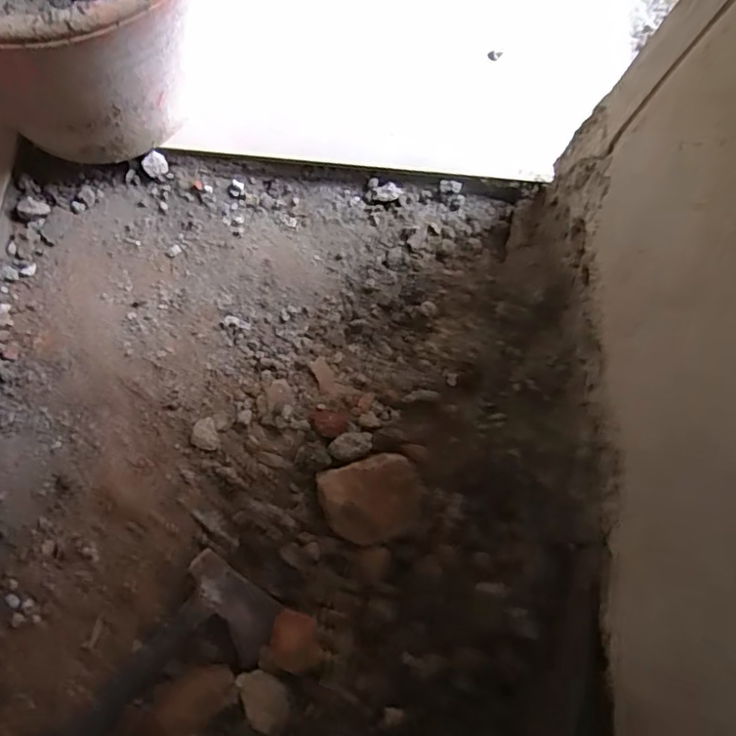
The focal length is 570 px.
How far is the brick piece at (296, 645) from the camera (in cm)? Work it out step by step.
Opposite edges: (293, 610), (293, 674)
Real size: about 5.1 cm
Apparent size = 674 - 610 = 64 px
Distance from the camera = focal length * real size / apparent size = 570 * 5.1 / 64 = 45.4 cm
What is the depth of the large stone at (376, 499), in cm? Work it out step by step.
Opposite edges: (317, 497), (421, 497)
Real size: about 8.8 cm
Apparent size = 421 - 317 = 104 px
Distance from the camera = focal length * real size / apparent size = 570 * 8.8 / 104 = 48.2 cm
